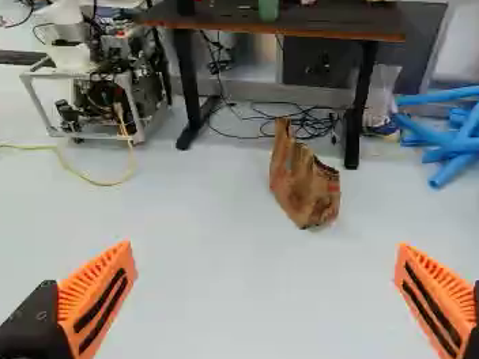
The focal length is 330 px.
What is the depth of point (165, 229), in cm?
132.7
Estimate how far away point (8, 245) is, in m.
1.260
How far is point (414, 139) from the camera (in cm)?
173.5
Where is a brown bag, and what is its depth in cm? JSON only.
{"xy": [304, 178], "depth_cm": 125.2}
